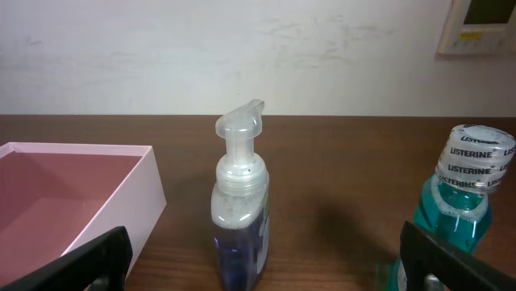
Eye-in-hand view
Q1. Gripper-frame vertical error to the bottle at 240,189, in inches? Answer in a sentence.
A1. The gripper should go 1.7 inches down.

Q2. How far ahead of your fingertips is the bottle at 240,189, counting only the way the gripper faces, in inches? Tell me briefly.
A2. 3.7 inches or so.

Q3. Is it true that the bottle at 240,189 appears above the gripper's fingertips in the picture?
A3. Yes.

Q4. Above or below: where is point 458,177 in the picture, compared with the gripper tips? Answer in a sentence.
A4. In the picture, point 458,177 is above the gripper tips.

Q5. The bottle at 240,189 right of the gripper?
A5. No

